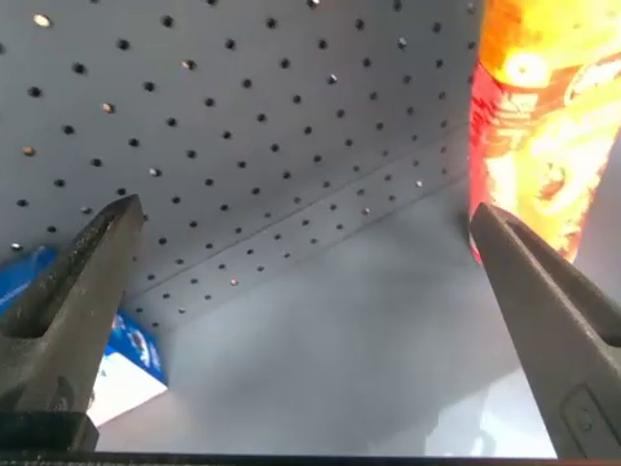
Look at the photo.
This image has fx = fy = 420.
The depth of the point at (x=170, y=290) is 33.8 cm.
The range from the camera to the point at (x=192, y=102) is 24.6 cm.
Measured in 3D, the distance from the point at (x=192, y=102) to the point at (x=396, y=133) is 15.5 cm.
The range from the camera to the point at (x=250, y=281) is 36.7 cm.
